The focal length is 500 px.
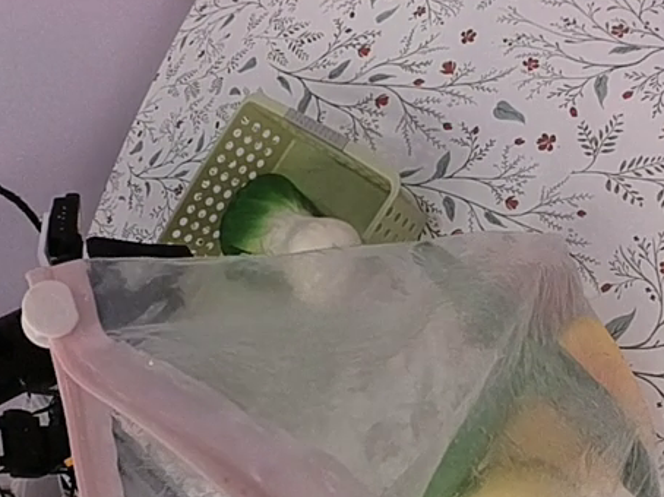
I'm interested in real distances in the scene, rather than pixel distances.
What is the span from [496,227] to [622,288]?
0.368 feet

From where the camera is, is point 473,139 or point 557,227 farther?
point 473,139

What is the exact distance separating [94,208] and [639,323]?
2.574 ft

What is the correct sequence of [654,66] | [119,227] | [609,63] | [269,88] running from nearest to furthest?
[654,66]
[609,63]
[269,88]
[119,227]

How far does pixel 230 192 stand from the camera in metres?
0.510

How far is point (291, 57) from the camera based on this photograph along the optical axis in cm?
56.9

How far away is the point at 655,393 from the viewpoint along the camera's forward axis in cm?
29.1

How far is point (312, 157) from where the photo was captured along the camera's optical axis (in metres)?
0.500

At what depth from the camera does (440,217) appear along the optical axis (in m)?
0.416

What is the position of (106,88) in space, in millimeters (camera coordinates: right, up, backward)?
(-369, 264, -733)

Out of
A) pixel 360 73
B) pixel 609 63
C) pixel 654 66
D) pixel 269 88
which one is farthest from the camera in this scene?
pixel 269 88

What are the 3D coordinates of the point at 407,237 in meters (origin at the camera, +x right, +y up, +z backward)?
(0.059, 0.009, -0.389)

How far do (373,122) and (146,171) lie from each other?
0.360 m

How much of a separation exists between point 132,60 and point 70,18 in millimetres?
134

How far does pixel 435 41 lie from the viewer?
0.465 metres

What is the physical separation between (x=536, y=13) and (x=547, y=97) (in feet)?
0.316

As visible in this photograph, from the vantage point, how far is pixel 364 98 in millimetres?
493

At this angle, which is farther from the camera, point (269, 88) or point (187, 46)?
point (187, 46)

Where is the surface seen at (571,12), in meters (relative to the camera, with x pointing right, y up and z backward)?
(0.218, 0.223, -0.392)

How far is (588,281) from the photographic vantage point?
0.339 m

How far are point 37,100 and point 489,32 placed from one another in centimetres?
63.3

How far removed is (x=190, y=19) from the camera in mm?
726
